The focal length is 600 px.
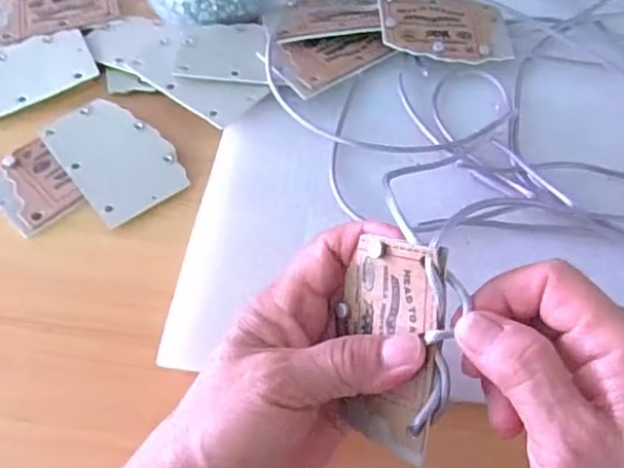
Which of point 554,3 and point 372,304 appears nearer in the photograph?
point 372,304

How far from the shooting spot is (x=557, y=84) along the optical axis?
0.379 metres

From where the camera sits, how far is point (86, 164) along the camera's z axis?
14.74 inches

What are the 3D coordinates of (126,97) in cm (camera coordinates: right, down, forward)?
(-11.5, -8.6, 40.6)

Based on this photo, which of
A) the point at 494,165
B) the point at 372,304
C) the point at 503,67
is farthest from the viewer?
the point at 503,67

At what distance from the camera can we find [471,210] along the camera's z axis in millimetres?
326

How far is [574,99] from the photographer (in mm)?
372

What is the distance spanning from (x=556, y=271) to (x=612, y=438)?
60mm

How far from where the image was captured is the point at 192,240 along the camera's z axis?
33.0 cm

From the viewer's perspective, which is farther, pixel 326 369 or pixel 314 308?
pixel 314 308

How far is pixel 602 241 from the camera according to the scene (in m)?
0.316

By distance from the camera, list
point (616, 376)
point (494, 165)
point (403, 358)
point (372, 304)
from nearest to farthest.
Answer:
point (616, 376)
point (403, 358)
point (372, 304)
point (494, 165)

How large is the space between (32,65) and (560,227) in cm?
34.7

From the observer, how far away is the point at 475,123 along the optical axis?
0.362 meters

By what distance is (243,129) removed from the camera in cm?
37.1

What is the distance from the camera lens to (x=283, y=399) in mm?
221

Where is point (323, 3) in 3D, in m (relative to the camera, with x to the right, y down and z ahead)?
(0.009, -0.157, 0.421)

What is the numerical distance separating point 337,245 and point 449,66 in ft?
0.626

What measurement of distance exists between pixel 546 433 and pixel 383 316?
78 mm

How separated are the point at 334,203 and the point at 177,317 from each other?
10.5cm

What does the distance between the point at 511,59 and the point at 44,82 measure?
298 mm

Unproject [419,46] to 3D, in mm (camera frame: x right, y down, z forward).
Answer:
(69, -118, 381)

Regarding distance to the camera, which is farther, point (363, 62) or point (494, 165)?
point (363, 62)
